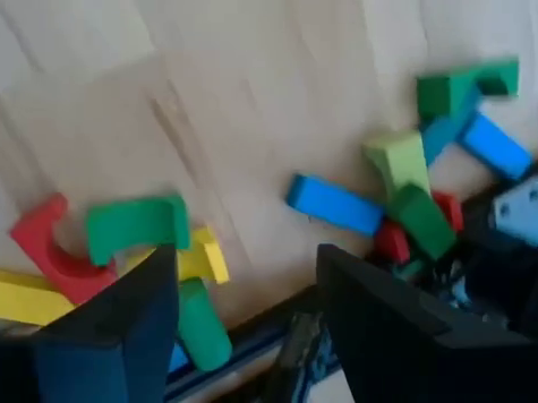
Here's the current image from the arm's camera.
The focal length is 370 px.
Prompt: Dragging a cursor across the photo from the right edge to the left edge, which would it pass first, the blue bar at (333, 205) or the red arch at (51, 250)?
[1] the red arch
[2] the blue bar
Response: 2

Prompt: Suppose the gripper grabbed at its current spot and missed the blue bar at (333, 205); from the camera's view, was the miss to the right or left of the blue bar at (333, 205)?
[1] right
[2] left
Response: 2

Prompt: Turning the camera which way, left or right, would succeed in moving the green arch at (135, 225) toward the centre of the frame?
[1] right
[2] left
Response: 2

